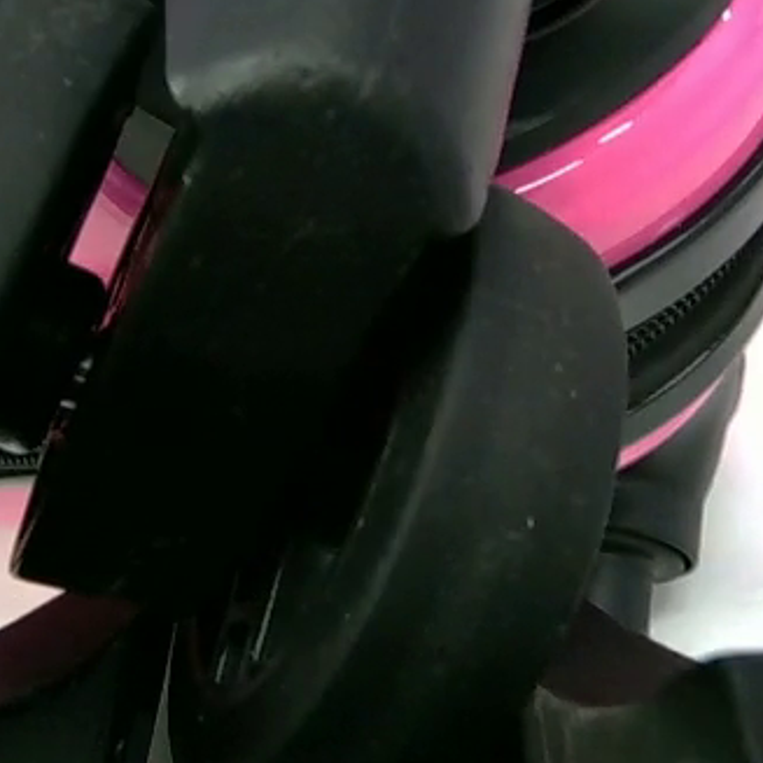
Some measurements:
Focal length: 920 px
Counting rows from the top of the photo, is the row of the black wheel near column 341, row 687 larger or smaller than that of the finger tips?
larger
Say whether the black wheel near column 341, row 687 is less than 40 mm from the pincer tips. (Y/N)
N
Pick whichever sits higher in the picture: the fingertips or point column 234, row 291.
point column 234, row 291
